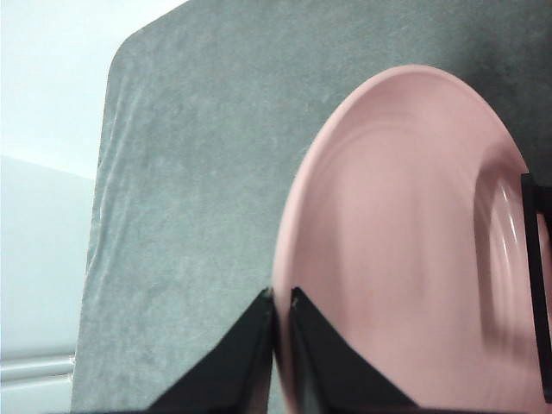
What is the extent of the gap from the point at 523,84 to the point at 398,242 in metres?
0.176

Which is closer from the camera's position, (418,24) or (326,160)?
(326,160)

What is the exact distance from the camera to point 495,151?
21.0 centimetres

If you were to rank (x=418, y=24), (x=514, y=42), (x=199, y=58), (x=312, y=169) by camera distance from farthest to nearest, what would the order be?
(x=199, y=58)
(x=418, y=24)
(x=514, y=42)
(x=312, y=169)

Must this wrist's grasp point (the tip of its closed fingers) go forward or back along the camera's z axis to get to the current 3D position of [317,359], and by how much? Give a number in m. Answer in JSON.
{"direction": "back", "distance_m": 0.041}

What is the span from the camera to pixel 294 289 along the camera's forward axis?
4.65 inches

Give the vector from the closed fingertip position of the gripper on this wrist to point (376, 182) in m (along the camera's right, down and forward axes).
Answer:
(0.042, -0.041, 0.055)

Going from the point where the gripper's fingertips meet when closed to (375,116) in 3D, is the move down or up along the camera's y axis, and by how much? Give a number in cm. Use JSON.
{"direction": "up", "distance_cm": 7.0}

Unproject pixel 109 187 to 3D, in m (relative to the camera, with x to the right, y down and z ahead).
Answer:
(-0.246, -0.029, 0.559)

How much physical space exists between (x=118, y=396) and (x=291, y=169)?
1.112 feet

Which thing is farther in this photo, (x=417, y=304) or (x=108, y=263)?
(x=108, y=263)

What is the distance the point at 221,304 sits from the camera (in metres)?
0.401

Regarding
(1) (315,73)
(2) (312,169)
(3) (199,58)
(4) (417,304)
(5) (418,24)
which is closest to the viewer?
(2) (312,169)

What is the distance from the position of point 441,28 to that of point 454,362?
0.258 m

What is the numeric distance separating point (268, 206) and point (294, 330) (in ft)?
0.954

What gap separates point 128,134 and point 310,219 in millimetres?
495

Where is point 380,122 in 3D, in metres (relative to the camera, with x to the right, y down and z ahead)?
(0.044, -0.038, 0.175)

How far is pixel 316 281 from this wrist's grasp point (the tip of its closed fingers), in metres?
0.025

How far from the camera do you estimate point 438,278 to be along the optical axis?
20.1cm

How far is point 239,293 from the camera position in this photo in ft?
1.278

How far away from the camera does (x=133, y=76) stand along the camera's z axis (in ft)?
1.949

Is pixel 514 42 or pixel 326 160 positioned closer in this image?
pixel 326 160

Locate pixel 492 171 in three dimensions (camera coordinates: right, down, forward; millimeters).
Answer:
(114, -20, 215)

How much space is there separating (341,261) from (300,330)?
6.8 cm

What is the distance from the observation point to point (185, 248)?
44.9 centimetres

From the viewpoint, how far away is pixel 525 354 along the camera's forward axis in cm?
20.9

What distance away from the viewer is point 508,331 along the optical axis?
21.2 cm
